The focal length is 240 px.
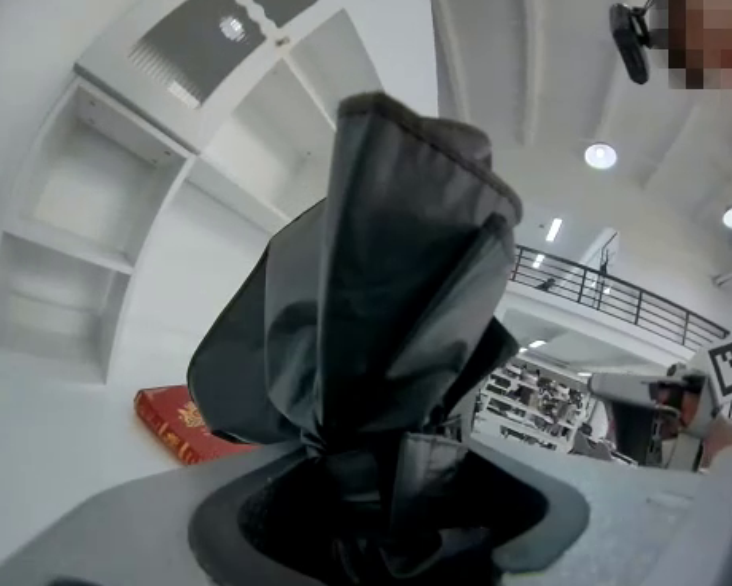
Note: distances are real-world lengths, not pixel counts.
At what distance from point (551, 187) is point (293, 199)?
6416 millimetres

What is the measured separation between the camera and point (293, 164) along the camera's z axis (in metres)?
0.866

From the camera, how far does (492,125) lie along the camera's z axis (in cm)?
444.0

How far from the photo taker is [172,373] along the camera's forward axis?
21.94 inches

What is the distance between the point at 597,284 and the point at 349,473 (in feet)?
20.494

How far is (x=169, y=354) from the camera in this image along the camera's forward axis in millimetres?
642

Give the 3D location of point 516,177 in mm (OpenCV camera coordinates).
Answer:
(3598, -2943, 5002)

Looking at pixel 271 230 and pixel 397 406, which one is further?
pixel 271 230

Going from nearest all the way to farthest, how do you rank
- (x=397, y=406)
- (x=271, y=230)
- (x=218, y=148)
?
(x=397, y=406) → (x=218, y=148) → (x=271, y=230)

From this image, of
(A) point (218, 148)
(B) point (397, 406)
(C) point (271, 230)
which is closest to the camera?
(B) point (397, 406)

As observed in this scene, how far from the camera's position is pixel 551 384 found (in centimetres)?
353.3

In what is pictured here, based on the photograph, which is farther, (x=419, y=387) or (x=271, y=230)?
(x=271, y=230)

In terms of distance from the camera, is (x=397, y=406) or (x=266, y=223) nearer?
(x=397, y=406)

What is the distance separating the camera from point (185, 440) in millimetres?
301

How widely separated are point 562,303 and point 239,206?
5.096m

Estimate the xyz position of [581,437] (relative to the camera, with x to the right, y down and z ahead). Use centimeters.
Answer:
(309.4, 203.4, 227.4)

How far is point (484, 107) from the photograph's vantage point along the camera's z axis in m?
4.192

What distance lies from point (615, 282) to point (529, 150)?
3517 mm

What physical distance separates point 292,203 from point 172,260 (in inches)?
17.08

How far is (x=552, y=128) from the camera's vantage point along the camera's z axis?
3.593 metres

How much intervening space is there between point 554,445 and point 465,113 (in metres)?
7.097

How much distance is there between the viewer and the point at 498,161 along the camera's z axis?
498.2 centimetres

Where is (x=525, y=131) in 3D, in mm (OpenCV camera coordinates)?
(3345, -3645, 4098)
